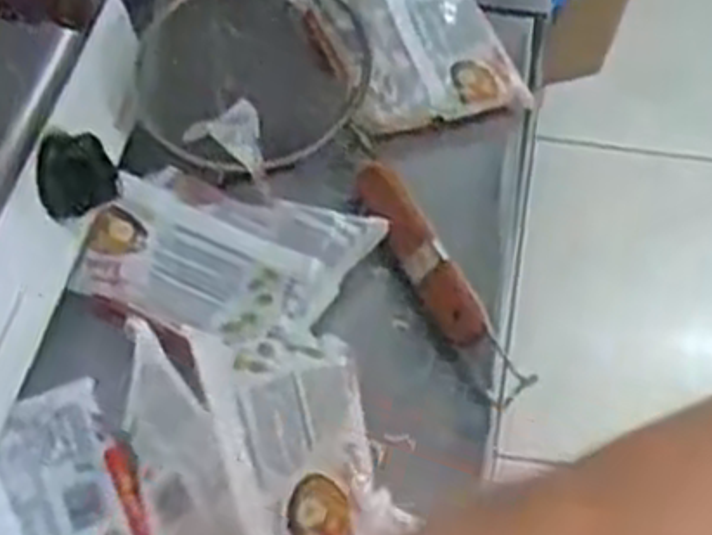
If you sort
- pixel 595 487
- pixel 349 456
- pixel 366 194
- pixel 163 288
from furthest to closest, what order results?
pixel 366 194, pixel 163 288, pixel 349 456, pixel 595 487

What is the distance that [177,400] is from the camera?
601 mm

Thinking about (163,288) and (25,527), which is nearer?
(25,527)

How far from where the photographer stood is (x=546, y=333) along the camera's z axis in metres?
1.986

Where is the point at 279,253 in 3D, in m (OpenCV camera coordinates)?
(-0.040, -0.008, 0.689)

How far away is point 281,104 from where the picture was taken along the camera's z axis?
0.841m

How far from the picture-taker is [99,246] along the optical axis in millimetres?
712

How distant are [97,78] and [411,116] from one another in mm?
192

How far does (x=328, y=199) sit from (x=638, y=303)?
1255mm

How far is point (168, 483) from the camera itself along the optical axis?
593 millimetres

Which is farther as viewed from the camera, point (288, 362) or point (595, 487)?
point (288, 362)

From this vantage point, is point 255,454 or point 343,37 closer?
point 255,454

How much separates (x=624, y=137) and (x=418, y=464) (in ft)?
5.505

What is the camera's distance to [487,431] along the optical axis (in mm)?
655

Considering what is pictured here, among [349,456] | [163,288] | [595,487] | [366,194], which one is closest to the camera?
[595,487]

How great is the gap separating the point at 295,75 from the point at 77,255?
0.218m

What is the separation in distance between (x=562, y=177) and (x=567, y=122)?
0.814ft

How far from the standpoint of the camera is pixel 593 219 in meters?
1.929

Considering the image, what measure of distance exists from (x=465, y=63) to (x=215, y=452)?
0.343 m

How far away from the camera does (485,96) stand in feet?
2.650

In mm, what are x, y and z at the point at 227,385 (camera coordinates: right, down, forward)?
(-58, 54, 598)

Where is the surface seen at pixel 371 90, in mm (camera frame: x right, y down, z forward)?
(10, -109, 791)

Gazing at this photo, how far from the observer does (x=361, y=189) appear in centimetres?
78.6
